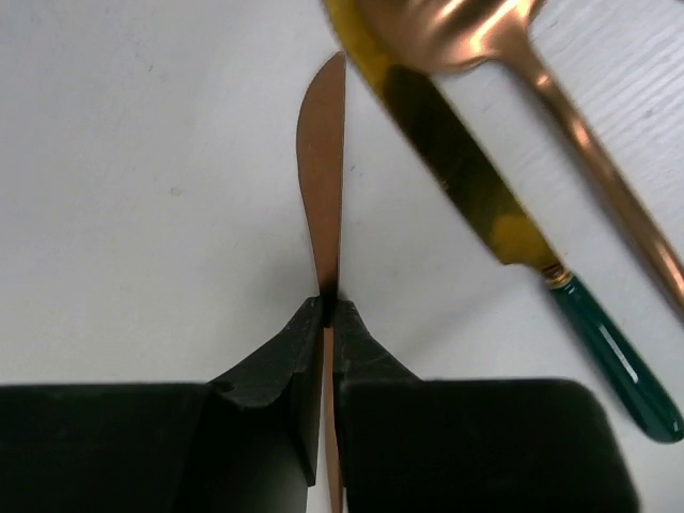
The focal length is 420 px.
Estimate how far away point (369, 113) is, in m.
0.119
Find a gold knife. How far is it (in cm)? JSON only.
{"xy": [473, 186], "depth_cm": 12.4}
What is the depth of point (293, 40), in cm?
11.2
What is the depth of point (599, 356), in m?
0.141
